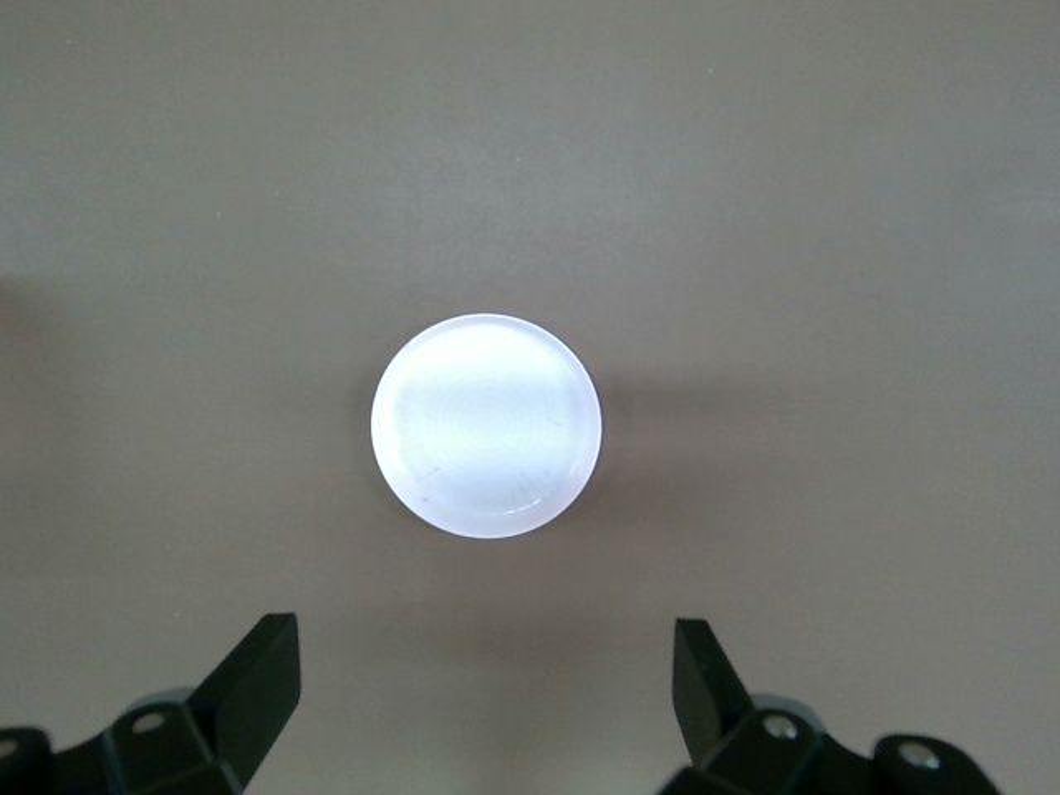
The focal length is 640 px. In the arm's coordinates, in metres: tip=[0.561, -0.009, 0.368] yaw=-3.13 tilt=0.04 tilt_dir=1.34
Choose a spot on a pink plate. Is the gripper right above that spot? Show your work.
Pink plate: at (486, 426)
Spot straight below the gripper: (520, 404)
Gap right in the image ≈ -0.029 m
Gap up in the image ≈ -0.019 m
Image right, in the arm's axes = (cos(yaw), sin(yaw)) = (cos(-3.13), sin(-3.13)) = (-1.000, -0.012)
Image up, in the arm's axes = (-sin(yaw), cos(yaw)) = (0.012, -1.000)
Move = gap right * image right + gap up * image up = -0.029 * (-1.000, -0.012) + (-0.019) * (0.012, -1.000) = (0.029, 0.019) m
Goal = tip + move = (0.561, -0.009) + (0.029, 0.019) = (0.590, 0.010) m
Length of the move = sqrt(0.029^2 + 0.019^2) = 0.035 m
Lined up (within 0.02 m)? 0.035 >= 0.02, so no
